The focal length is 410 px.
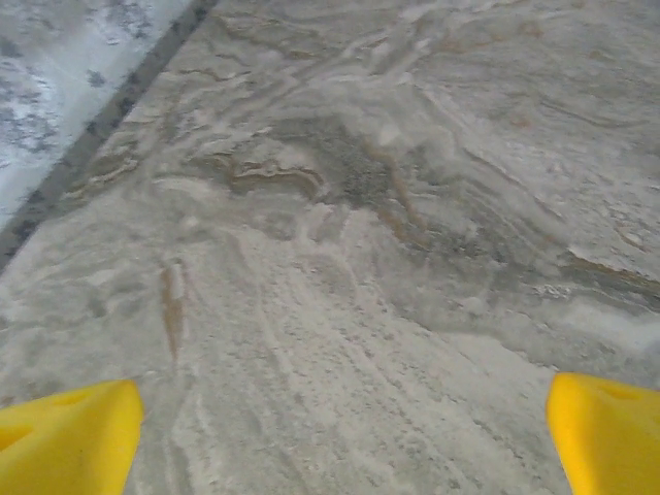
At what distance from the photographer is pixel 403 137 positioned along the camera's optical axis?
214 mm

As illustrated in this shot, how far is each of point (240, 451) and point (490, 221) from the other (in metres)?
0.141

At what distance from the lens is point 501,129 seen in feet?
0.666

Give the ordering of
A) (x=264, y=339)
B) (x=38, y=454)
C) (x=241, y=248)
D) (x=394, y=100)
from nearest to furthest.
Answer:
1. (x=38, y=454)
2. (x=264, y=339)
3. (x=241, y=248)
4. (x=394, y=100)

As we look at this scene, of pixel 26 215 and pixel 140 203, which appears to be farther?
pixel 26 215

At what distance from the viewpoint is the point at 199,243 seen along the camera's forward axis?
0.679ft

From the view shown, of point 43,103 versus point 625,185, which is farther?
point 43,103

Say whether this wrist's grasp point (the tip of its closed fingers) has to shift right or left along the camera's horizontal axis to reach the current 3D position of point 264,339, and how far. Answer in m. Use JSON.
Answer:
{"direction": "left", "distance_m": 0.032}

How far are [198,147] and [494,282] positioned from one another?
182mm

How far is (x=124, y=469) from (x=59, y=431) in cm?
2.5

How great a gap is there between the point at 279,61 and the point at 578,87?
7.01 inches

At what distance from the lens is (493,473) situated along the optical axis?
0.134 m

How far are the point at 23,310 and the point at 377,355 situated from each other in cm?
18.7

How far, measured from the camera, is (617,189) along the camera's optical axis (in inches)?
6.88

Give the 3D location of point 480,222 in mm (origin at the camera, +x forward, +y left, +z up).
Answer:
(180, -65, 12)

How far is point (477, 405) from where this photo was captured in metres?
0.145

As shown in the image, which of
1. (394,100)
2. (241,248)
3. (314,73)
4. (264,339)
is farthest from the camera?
(314,73)

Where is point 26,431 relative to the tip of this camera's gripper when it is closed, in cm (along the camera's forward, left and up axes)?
(-2.3, 5.5, 0.3)

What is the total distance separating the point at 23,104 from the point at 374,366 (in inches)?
10.41

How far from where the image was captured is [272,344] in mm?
172

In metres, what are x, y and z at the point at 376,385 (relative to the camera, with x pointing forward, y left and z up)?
(0.156, -0.016, -0.053)

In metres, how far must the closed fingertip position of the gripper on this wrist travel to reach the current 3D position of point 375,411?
0.065

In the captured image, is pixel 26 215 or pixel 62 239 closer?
pixel 62 239

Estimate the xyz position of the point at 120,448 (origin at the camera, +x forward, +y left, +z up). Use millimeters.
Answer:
(86, 46, -43)

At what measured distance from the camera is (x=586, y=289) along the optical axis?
157 millimetres

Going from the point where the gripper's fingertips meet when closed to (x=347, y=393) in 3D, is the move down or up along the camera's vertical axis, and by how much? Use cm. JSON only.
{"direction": "down", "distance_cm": 2.1}

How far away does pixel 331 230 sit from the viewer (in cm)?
19.4
